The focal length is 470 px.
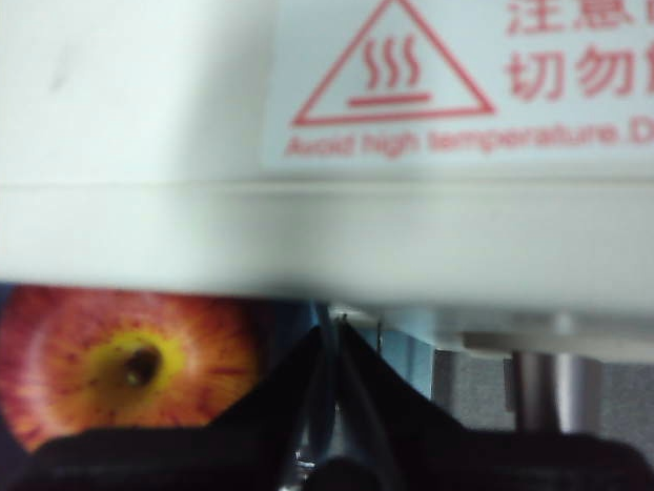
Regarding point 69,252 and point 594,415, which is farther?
point 594,415

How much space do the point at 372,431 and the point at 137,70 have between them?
0.222 feet

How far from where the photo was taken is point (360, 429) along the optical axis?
9.5 cm

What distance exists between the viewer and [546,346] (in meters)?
0.077

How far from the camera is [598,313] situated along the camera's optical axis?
45 millimetres

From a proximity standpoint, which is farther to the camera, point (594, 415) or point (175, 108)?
point (594, 415)

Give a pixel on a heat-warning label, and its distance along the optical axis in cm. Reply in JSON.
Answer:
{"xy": [464, 79], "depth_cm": 5.1}

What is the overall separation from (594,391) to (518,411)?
1.4 cm

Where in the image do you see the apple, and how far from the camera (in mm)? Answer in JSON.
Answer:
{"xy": [126, 373], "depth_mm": 117}

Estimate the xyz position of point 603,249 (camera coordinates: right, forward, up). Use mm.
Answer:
(26, 44, 0)

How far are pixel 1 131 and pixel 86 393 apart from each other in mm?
71

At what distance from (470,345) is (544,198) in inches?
1.94

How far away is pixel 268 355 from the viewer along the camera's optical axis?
124 mm

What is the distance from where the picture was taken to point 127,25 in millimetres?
65

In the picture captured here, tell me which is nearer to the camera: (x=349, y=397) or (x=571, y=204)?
(x=571, y=204)

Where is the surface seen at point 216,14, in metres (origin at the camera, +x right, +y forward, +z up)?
(-0.014, 0.061, 0.030)

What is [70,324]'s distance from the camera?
0.380ft

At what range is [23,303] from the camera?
0.385 feet

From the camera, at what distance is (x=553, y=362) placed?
0.256 feet
